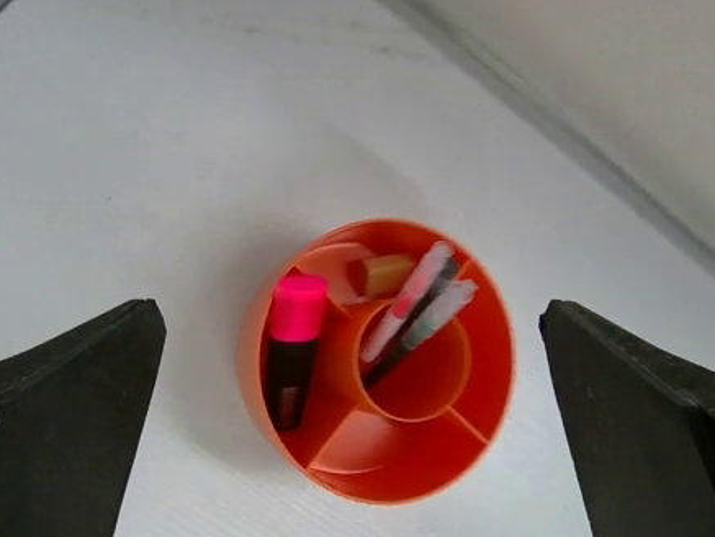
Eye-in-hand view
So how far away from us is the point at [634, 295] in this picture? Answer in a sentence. The image puts the point at [634, 295] at a depth of 20.3 in.
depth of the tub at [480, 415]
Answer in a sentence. Measured from the camera, the tub at [480, 415] is 14.4 in away.
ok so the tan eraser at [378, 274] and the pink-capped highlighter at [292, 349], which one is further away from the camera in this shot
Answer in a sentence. Between the pink-capped highlighter at [292, 349] and the tan eraser at [378, 274], the one that lies farther from the camera is the tan eraser.
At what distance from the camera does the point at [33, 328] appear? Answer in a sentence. The image puts the point at [33, 328] at a depth of 14.6 in.
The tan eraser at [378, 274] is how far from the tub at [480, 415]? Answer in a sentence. The straight-line distance between the tub at [480, 415] and the tan eraser at [378, 274] is 4.0 in.
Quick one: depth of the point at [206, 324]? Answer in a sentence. Relative to the camera, the point at [206, 324] sits at a depth of 15.9 in.
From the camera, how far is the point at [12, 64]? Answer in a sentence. Relative to the camera, the point at [12, 64] sits at a depth of 15.1 in.
